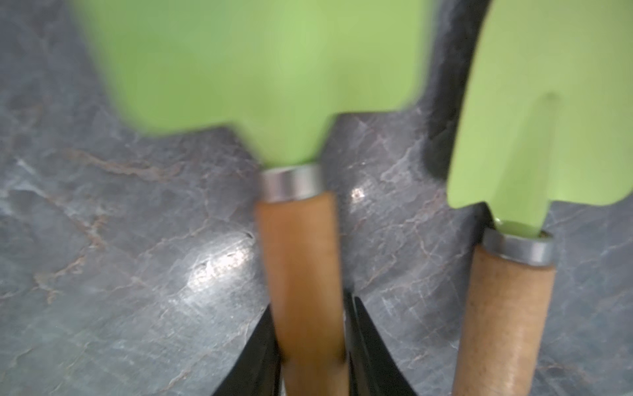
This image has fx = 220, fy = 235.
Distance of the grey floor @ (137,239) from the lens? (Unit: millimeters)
The camera is 79 millimeters from the grey floor @ (137,239).

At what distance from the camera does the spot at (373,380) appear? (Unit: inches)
About 2.4 inches from the camera.

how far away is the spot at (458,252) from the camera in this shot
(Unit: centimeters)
The camera is 9.4 centimeters from the spot at (458,252).

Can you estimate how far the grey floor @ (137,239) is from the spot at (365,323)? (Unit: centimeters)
8.6 centimeters

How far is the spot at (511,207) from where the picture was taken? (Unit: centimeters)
The spot at (511,207) sits about 7.6 centimeters away.

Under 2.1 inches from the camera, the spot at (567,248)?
No

